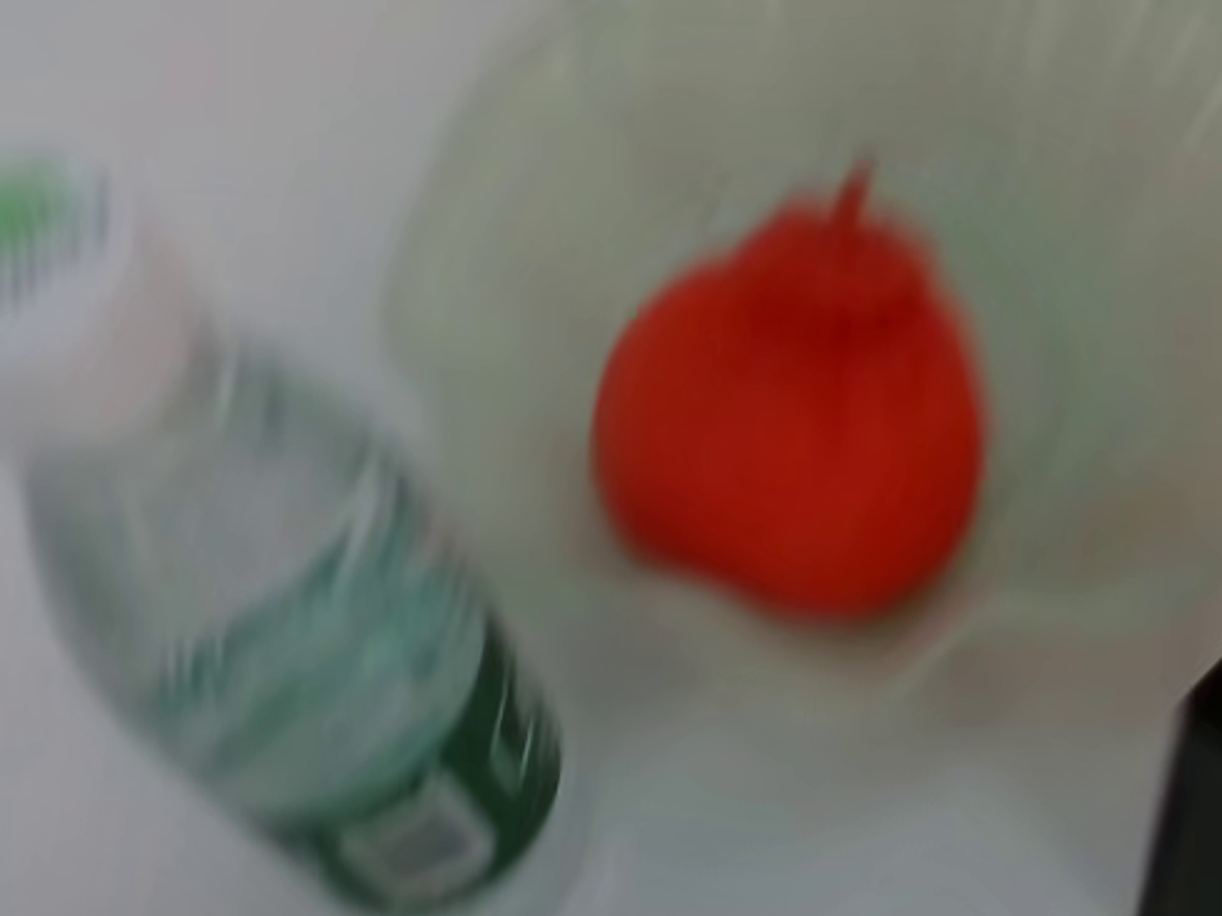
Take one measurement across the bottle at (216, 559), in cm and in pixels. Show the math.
Real size ≈ 5.8 cm
Edges: (95, 686), (354, 418)
Size in pixels = √((354 − 95)² + (686 − 418)²) = 373 px
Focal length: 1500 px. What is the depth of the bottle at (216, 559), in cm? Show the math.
Distance = focal length × real size ÷ size in pixels = 1500 × 5.8 ÷ 373 = 23.3 cm
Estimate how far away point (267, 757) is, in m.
0.244
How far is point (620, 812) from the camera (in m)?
0.339
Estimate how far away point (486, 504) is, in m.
0.334
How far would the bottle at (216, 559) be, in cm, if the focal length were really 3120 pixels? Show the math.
Distance = focal length × real size ÷ size in pixels = 3120 × 5.8 ÷ 373 = 48.5 cm
